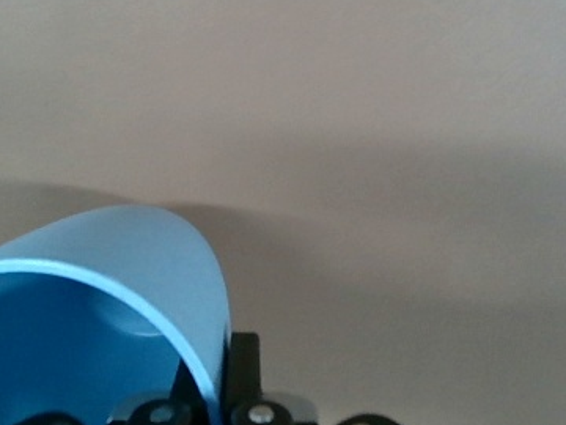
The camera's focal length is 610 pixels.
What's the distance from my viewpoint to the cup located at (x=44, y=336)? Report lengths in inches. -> 8.0 in
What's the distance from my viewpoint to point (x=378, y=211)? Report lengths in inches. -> 9.7 in
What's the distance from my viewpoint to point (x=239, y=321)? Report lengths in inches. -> 10.1 in
